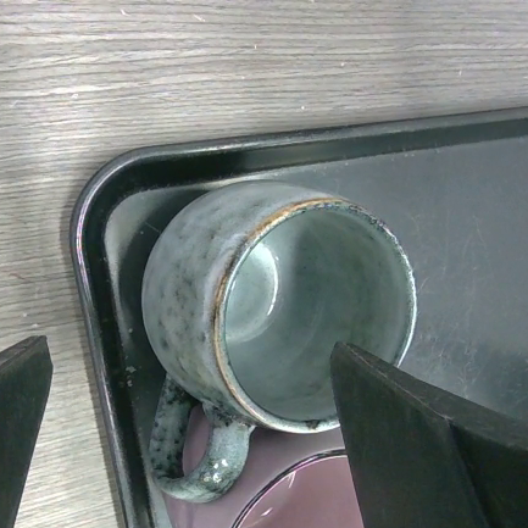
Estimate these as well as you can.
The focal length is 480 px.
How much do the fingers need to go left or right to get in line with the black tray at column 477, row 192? right 17.2 centimeters
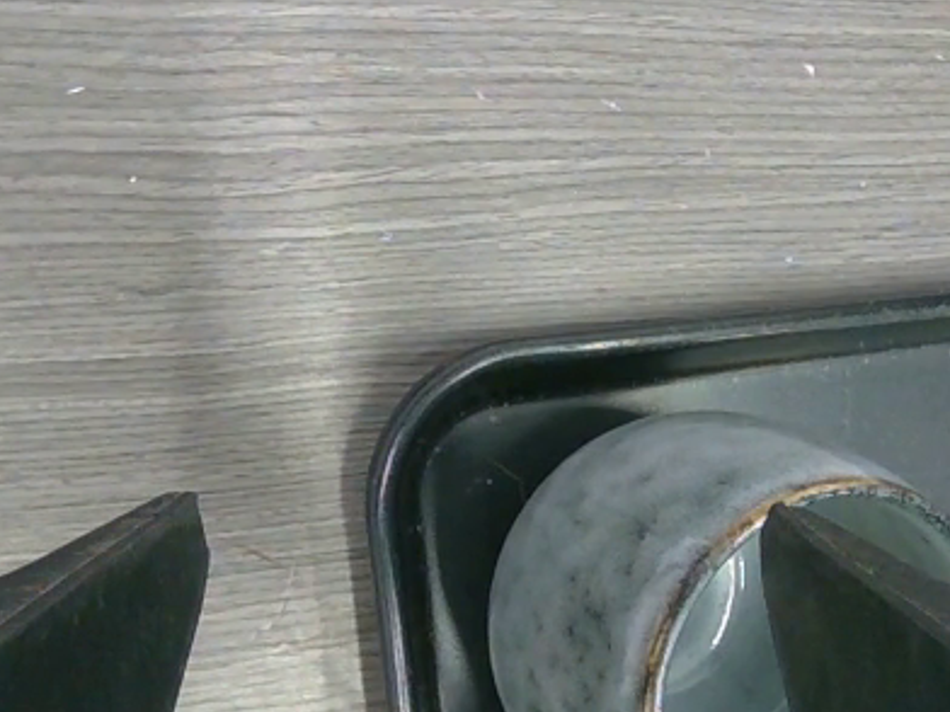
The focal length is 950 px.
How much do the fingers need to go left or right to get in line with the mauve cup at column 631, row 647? right 2.5 centimeters
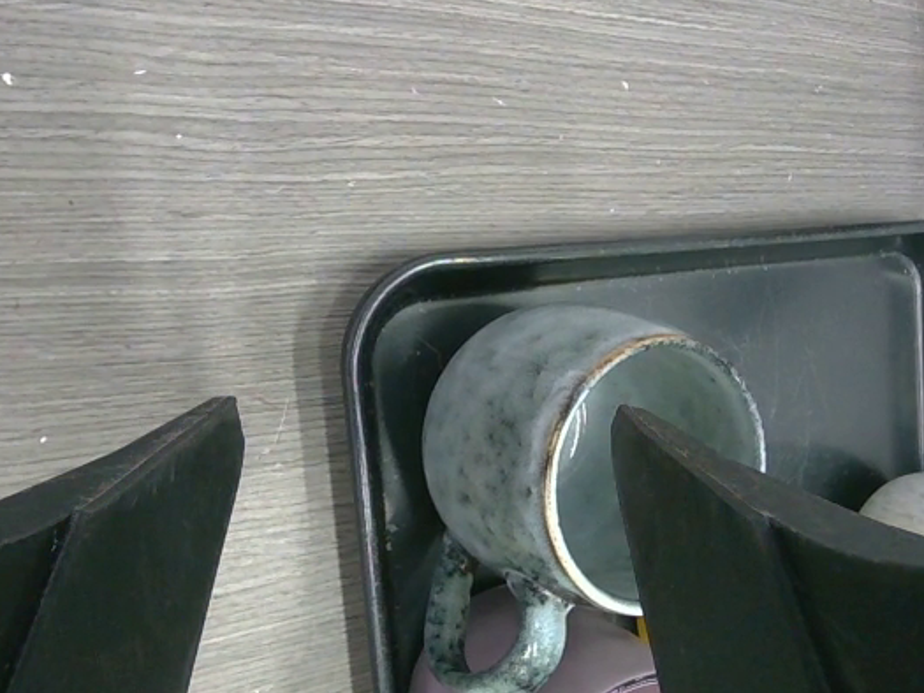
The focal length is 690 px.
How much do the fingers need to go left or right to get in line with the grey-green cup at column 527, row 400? right 2.7 centimeters
